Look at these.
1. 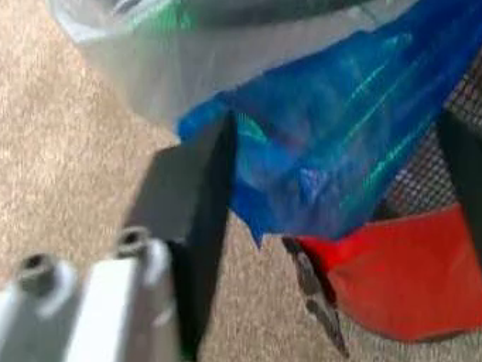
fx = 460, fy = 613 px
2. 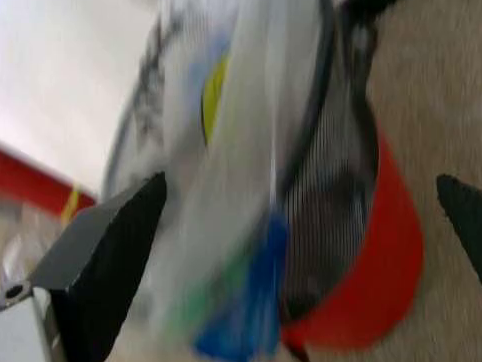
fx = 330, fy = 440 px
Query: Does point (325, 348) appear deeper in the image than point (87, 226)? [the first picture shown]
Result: Nope
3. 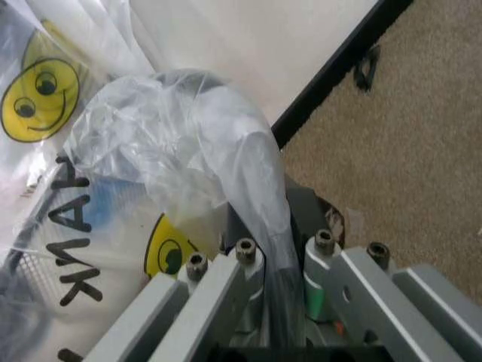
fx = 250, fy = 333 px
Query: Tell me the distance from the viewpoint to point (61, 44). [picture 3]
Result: Roughly 11.2 inches
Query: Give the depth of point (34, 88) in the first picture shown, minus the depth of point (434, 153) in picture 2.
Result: 10.9 inches
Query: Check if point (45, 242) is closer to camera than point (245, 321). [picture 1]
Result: Nope
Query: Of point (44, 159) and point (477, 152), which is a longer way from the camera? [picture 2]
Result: Point (44, 159)
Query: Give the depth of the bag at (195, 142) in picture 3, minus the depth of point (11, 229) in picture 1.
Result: -16.3 inches
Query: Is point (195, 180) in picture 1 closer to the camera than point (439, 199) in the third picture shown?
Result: Yep
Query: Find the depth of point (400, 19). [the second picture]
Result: Roughly 18.0 inches
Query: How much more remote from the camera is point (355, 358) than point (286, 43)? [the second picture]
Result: Roughly 7.1 inches
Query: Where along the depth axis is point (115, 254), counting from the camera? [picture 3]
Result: Roughly 7.3 inches
